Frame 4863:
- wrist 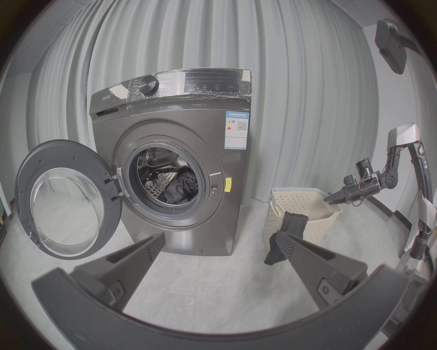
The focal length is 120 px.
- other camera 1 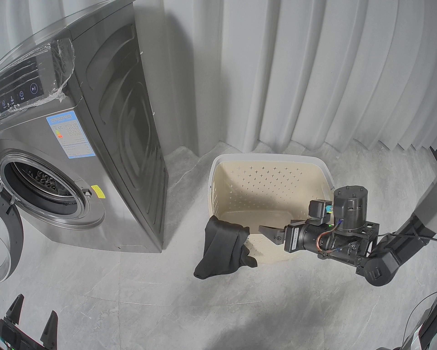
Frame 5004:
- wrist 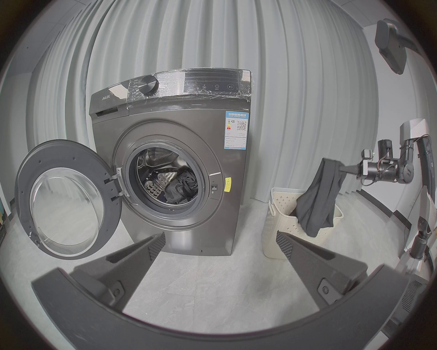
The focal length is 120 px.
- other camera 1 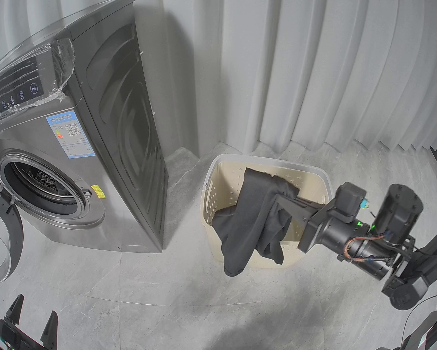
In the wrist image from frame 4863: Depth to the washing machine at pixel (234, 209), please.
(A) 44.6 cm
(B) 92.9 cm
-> A
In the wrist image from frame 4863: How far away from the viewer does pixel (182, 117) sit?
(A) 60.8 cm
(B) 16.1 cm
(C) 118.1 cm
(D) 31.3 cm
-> D
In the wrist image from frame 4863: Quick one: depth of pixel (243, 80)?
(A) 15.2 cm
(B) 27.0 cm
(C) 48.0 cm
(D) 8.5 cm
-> B
